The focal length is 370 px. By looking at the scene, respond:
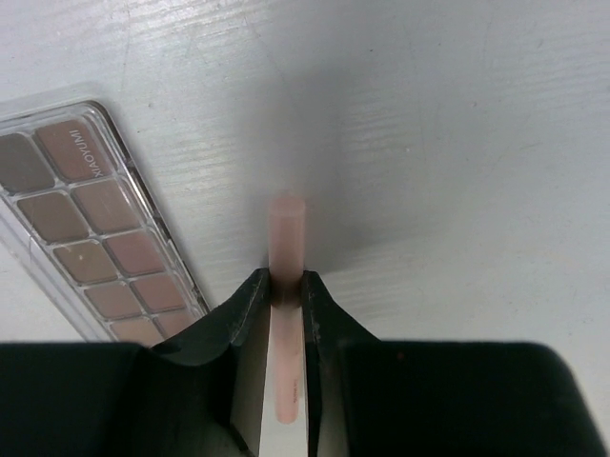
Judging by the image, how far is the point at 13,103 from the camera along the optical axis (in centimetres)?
11.0

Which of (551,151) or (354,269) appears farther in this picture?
(354,269)

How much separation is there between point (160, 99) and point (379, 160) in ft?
0.23

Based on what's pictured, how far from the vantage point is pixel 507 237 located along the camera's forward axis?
142 mm

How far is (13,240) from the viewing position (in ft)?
0.45

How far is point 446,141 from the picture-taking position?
12.0 centimetres

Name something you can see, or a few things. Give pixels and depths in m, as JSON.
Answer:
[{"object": "pink eyeshadow palette", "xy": [86, 228], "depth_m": 0.131}, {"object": "pink stick", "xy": [287, 238], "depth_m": 0.131}]

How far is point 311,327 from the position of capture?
0.09 m

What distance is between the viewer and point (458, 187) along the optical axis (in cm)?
12.9

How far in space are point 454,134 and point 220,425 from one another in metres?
0.10

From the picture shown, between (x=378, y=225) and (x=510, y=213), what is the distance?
1.91 inches

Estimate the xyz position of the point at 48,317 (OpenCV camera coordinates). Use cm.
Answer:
(-11.3, 3.7, 16.4)

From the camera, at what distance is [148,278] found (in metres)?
0.15

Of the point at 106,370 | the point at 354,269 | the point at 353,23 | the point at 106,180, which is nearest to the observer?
the point at 106,370

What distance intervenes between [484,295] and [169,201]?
135 millimetres

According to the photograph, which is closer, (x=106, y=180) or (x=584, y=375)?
(x=106, y=180)

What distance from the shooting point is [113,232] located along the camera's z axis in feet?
0.43

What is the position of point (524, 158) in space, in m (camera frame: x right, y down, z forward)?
(0.075, -0.025, 0.123)
